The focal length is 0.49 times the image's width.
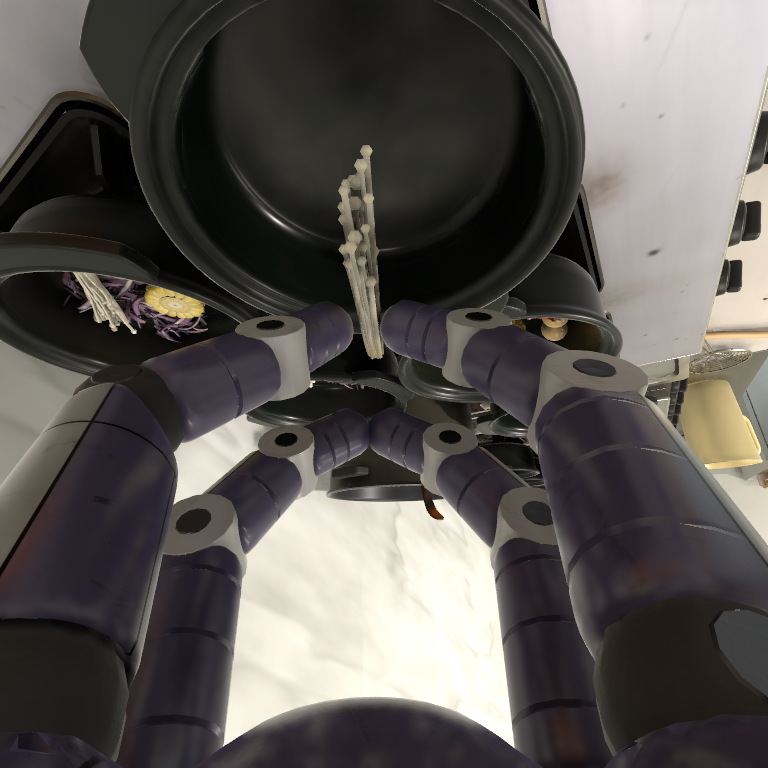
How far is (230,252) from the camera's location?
0.22 m

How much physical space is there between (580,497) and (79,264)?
0.837ft

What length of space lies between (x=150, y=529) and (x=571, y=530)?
0.08 metres

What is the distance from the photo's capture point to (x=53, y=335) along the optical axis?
31.6cm

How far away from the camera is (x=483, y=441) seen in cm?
108.4

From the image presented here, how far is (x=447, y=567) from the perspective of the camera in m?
1.06

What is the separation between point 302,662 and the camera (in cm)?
59.7

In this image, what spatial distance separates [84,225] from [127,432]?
0.21 meters

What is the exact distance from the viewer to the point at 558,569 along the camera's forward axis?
0.400 ft

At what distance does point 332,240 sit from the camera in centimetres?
27.5

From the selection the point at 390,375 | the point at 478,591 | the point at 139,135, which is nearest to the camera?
the point at 139,135

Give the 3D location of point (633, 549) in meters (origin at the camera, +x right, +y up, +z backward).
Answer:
(0.039, -0.026, -0.062)

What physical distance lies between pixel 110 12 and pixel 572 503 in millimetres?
178

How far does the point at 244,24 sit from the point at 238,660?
0.63 meters

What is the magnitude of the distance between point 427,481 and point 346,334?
80mm

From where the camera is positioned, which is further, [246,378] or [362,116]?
[362,116]

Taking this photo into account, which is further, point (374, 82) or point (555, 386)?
point (374, 82)

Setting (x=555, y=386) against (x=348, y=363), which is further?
(x=348, y=363)

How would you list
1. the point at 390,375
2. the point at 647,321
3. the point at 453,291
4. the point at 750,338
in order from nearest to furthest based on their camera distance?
the point at 453,291 → the point at 390,375 → the point at 647,321 → the point at 750,338

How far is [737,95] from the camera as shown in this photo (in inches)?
9.03

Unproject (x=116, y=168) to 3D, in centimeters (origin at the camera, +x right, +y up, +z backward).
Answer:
(-17.5, 14.1, -25.8)

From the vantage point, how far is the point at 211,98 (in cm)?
19.0

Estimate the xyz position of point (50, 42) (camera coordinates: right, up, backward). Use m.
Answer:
(-0.167, 0.171, -0.197)
